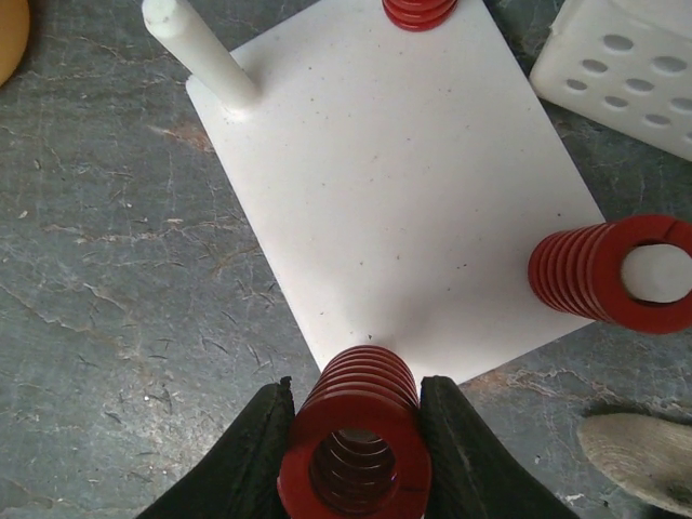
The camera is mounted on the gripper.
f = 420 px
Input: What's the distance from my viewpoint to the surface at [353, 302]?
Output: 16.1cm.
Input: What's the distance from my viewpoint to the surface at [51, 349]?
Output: 19.3cm.
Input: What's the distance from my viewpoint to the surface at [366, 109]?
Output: 16.4cm.
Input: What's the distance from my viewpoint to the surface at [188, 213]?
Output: 18.6cm.
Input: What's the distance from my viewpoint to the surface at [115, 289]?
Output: 19.0cm.
